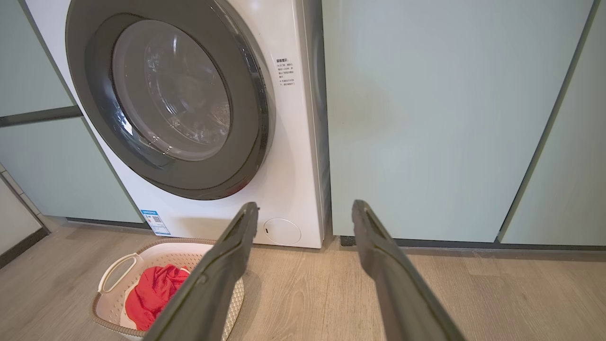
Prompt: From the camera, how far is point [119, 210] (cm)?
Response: 79 cm, roughly.

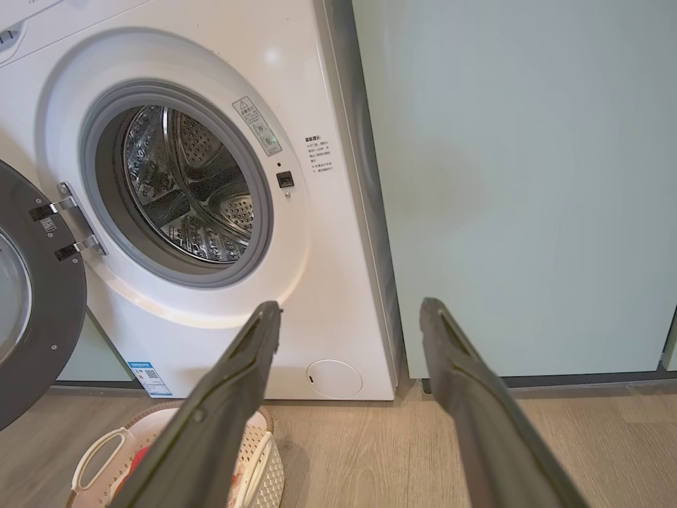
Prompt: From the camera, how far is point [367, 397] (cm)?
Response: 68 cm, roughly.

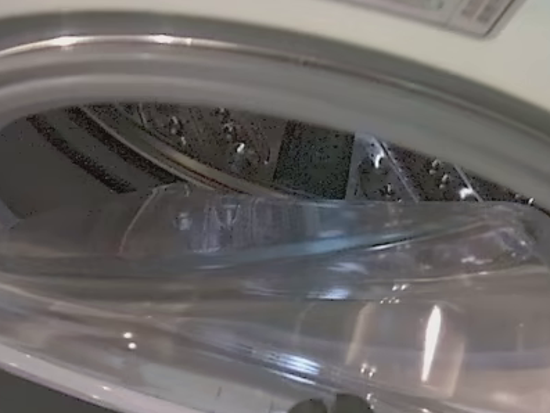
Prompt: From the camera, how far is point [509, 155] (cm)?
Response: 16 cm, roughly.

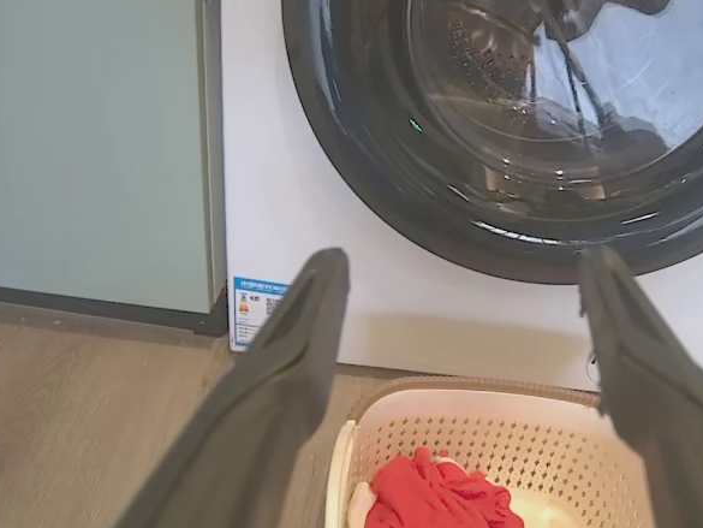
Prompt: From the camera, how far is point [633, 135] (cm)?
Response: 51 cm, roughly.

